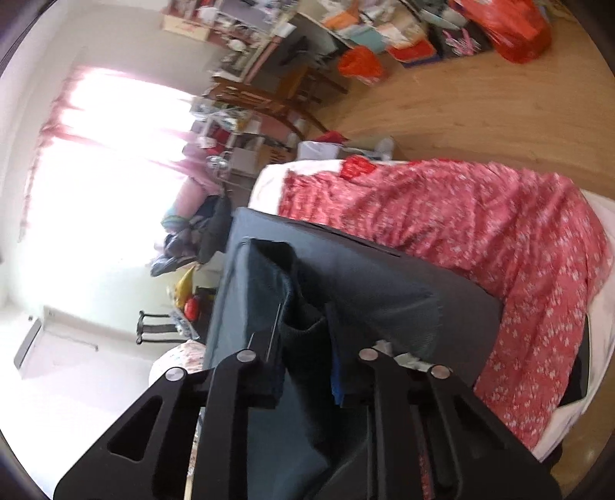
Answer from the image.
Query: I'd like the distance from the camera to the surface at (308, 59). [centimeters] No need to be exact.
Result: 187 cm
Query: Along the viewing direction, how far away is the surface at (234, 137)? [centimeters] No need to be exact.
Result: 178 cm
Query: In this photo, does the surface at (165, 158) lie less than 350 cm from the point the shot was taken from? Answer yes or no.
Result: yes
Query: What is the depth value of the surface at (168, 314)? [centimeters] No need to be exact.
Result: 218 cm
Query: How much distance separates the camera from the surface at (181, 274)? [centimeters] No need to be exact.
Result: 211 cm
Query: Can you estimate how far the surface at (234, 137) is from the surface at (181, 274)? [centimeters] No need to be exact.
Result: 139 cm
